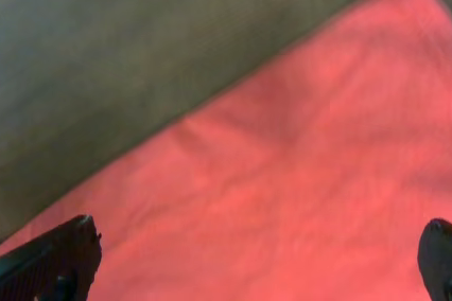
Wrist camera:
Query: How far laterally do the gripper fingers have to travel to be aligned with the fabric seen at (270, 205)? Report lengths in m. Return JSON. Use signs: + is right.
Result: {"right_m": 0.006}
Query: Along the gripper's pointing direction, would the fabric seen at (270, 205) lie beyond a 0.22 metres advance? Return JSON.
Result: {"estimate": false}
